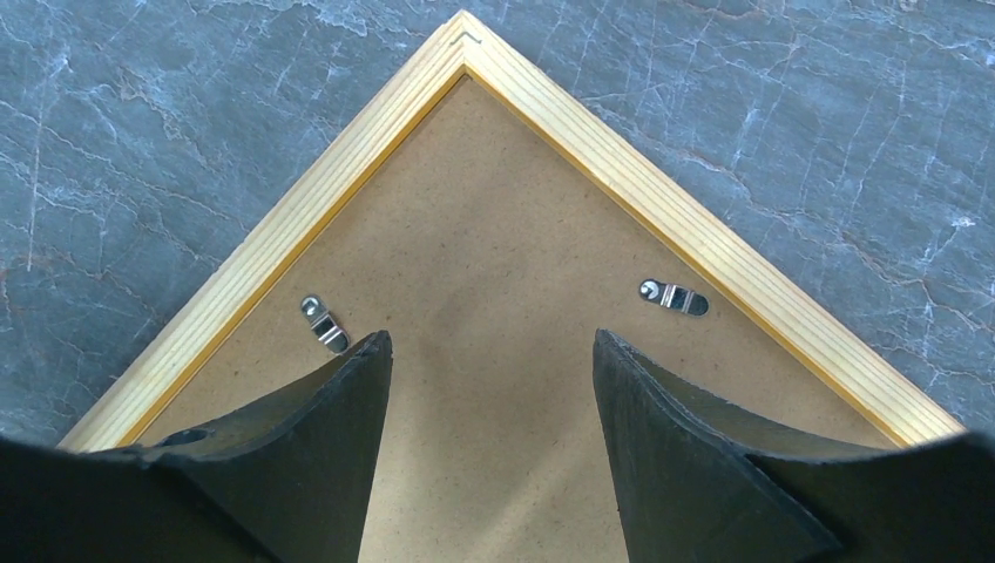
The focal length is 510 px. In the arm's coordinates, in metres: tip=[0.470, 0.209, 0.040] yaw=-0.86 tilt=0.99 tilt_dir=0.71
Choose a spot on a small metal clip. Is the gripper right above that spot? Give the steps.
Small metal clip: pixel (671, 296)
Spot straight below the gripper: (492, 340)
Gap right in the picture ≈ 0.058 m
Gap up in the picture ≈ 0.014 m
Picture right, in the arm's axes = (cos(yaw), sin(yaw)) = (cos(-0.86), sin(-0.86)) = (0.652, -0.758)
Picture up, in the arm's axes = (-sin(yaw), cos(yaw)) = (0.758, 0.652)
Move = gap right · picture right + gap up · picture up = 0.058 · (0.652, -0.758) + 0.014 · (0.758, 0.652) = (0.048, -0.035) m
New position = tip + move = (0.470, 0.209) + (0.048, -0.035) = (0.518, 0.174) m
Distance to move = √(0.048² + (-0.035)²) = 0.059 m
Lined up (within 0.02 m)? 0.059 ≥ 0.02, so no
